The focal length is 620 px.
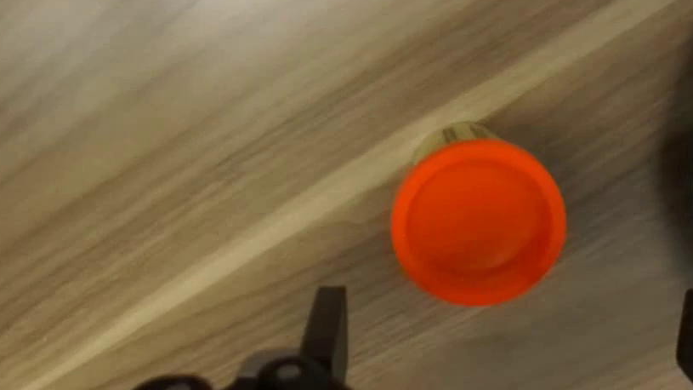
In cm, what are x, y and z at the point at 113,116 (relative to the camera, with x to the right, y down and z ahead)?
(-8.4, -2.8, 23.6)

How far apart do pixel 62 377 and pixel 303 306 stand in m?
0.113

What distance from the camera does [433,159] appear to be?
0.571ft

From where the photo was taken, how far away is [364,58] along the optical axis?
0.220 m

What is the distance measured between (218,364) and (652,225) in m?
0.187

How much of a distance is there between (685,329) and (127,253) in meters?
0.202

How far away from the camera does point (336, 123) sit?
0.751ft

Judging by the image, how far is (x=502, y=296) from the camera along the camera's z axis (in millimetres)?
185

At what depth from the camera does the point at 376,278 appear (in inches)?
9.81

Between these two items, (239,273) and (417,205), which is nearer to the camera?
(417,205)

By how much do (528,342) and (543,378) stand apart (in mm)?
20

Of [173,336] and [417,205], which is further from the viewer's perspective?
[173,336]

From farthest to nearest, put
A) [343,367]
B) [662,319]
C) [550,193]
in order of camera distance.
[662,319], [550,193], [343,367]

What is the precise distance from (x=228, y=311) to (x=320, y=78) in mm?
104

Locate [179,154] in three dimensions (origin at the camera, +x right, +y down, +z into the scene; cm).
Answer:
(-6.1, -1.5, 23.9)

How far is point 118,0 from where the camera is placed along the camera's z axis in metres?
0.222

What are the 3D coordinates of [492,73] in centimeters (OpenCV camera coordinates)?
(5.2, -4.3, 21.8)

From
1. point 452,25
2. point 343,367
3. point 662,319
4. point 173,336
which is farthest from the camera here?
point 173,336

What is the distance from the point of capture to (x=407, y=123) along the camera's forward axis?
22.6 centimetres

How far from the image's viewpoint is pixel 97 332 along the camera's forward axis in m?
0.270

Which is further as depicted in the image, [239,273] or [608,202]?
[239,273]

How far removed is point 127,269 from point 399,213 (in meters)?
0.131

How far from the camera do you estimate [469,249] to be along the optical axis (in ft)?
0.606
